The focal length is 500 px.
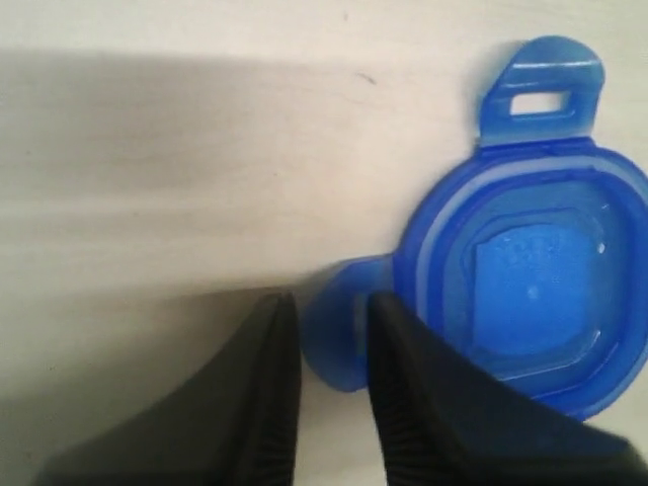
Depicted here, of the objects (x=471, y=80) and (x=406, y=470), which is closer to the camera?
(x=406, y=470)

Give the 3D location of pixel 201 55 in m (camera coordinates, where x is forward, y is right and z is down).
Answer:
(0.104, -0.025, -0.034)

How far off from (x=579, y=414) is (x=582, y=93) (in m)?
0.089

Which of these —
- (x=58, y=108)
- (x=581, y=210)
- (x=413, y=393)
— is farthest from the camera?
(x=581, y=210)

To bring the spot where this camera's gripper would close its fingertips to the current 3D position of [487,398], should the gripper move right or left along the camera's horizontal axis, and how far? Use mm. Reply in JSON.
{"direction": "right", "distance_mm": 21}

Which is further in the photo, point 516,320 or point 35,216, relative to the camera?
point 516,320

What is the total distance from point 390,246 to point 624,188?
66 millimetres

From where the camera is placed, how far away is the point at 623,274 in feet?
0.463

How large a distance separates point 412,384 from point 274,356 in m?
0.030

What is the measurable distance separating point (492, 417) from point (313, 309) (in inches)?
2.37

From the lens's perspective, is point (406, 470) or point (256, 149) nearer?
point (406, 470)

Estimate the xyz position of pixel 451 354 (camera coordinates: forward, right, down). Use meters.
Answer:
(0.085, 0.022, 0.023)

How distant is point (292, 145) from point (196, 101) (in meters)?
0.022

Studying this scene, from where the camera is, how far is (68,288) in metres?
0.105

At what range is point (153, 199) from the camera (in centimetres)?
10.7

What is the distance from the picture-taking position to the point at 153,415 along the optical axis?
68mm

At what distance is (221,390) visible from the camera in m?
0.075

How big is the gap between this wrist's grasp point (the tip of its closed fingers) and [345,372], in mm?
8

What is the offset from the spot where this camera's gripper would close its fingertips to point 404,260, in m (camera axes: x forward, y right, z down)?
(0.003, 0.019, -0.022)

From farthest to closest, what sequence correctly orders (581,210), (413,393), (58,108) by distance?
(581,210) → (58,108) → (413,393)

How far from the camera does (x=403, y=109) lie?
0.118 metres

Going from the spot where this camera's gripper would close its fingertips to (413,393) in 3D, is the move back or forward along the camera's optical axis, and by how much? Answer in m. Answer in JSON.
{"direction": "back", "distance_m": 0.047}

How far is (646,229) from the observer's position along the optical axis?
138 millimetres

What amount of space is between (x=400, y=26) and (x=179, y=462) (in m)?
0.099

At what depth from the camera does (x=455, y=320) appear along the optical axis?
5.10 inches

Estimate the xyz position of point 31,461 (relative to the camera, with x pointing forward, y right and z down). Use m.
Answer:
(0.109, -0.063, 0.052)

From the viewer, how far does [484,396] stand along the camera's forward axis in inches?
2.76
